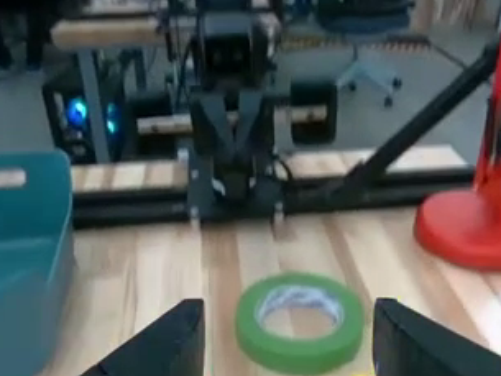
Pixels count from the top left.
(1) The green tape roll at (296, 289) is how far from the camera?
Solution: Approx. 54.1cm.
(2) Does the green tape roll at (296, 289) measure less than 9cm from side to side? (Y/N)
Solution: N.
